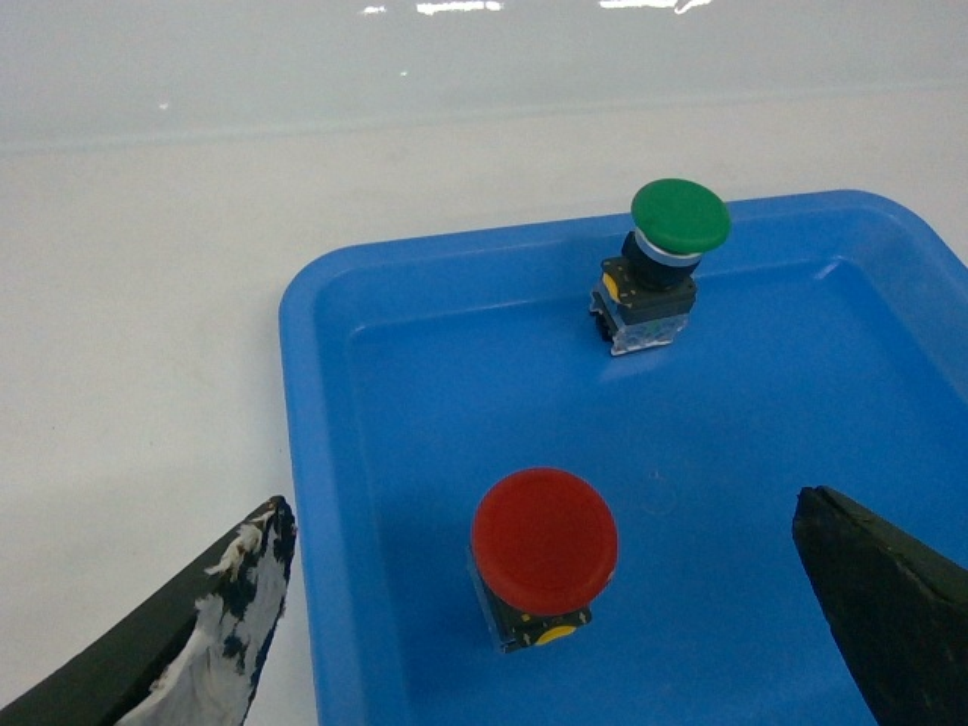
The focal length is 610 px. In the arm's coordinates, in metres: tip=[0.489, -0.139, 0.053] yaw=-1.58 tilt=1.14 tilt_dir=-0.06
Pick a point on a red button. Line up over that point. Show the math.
Red button: at (545, 539)
Spot straight below the gripper: (514, 608)
Error right in the picture ≈ 0.008 m
Error up in the picture ≈ 0.017 m
Picture right, in the arm's axes = (cos(yaw), sin(yaw)) = (cos(-1.58), sin(-1.58)) = (-0.009, -1.000)
Picture up, in the arm's axes = (-sin(yaw), cos(yaw)) = (1.000, -0.009)
Move = error right × picture right + error up × picture up = 0.008 × (-0.009, -1.000) + 0.017 × (1.000, -0.009) = (0.017, -0.008) m
Target = tip + move = (0.489, -0.139) + (0.017, -0.008) = (0.506, -0.147) m
Length of the move = √(0.017² + (-0.008)²) = 0.019 m
Lined up before moving (within 0.02 m)? 0.019 < 0.02, so yes
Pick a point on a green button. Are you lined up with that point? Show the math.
Green button: at (676, 220)
Spot straight below the gripper: (514, 608)
Error right in the picture ≈ 0.065 m
Error up in the picture ≈ 0.140 m
Picture right, in the arm's axes = (cos(yaw), sin(yaw)) = (cos(-1.58), sin(-1.58)) = (-0.009, -1.000)
Picture up, in the arm's axes = (-sin(yaw), cos(yaw)) = (1.000, -0.009)
Move = error right × picture right + error up × picture up = 0.065 × (-0.009, -1.000) + 0.140 × (1.000, -0.009) = (0.139, -0.066) m
Target = tip + move = (0.489, -0.139) + (0.139, -0.066) = (0.628, -0.205) m
Length of the move = √(0.139² + (-0.066)²) = 0.154 m
Lined up (within 0.02 m)? 0.154 ≥ 0.02, so no
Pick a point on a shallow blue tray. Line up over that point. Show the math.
Shallow blue tray: at (378, 454)
Spot straight below the gripper: (514, 608)
Error right in the picture ≈ -0.045 m
Error up in the picture ≈ 0.078 m
Picture right, in the arm's axes = (cos(yaw), sin(yaw)) = (cos(-1.58), sin(-1.58)) = (-0.009, -1.000)
Picture up, in the arm's axes = (-sin(yaw), cos(yaw)) = (1.000, -0.009)
Move = error right × picture right + error up × picture up = -0.045 × (-0.009, -1.000) + 0.078 × (1.000, -0.009) = (0.078, 0.044) m
Target = tip + move = (0.489, -0.139) + (0.078, 0.044) = (0.567, -0.095) m
Length of the move = √(0.078² + 0.044²) = 0.090 m
Lined up before moving (within 0.02 m)? 0.090 ≥ 0.02, so no
